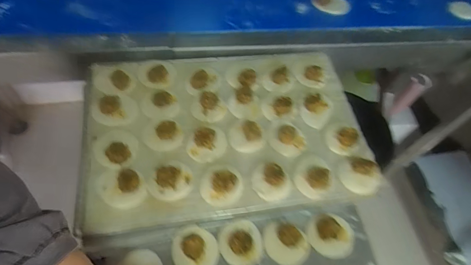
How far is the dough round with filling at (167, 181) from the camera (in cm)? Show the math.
Opposite edges: (148, 181), (192, 181)
Physical size ≈ 8.7 cm
Apparent size = 192 - 148 = 44 px
Focal length ≈ 310 px
Depth = focal length * physical size / apparent size = 310 * 8.7 / 44 = 61.3 cm
